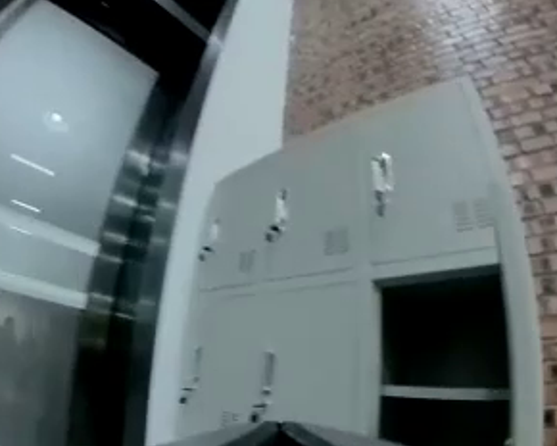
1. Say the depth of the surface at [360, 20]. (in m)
1.73 m.
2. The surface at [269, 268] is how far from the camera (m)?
0.75 m.
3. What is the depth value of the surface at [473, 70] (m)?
1.07 m.
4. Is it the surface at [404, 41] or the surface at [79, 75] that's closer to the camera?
The surface at [79, 75].
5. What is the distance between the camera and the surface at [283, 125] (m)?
1.70 m.
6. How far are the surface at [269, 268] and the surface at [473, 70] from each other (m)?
1.20 m.
